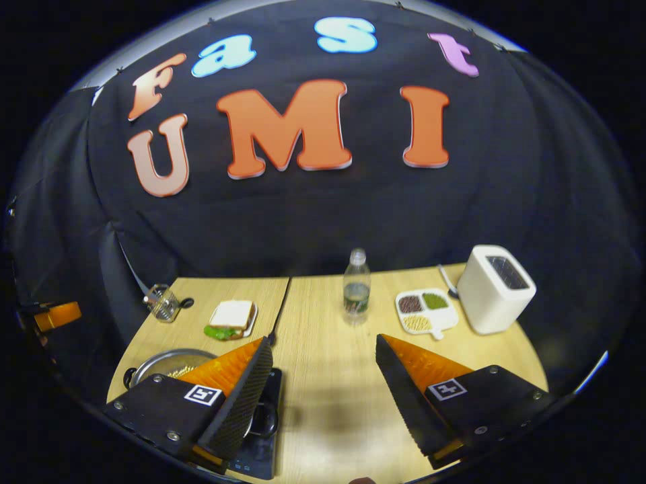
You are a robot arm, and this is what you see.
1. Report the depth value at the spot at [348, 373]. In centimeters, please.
37.0 cm
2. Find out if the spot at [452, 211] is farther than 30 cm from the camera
Yes
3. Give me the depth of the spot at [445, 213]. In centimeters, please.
62.8 cm
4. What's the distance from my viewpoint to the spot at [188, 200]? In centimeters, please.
61.5 cm
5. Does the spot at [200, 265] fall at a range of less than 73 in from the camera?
Yes
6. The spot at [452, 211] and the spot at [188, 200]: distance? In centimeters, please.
88.2 cm
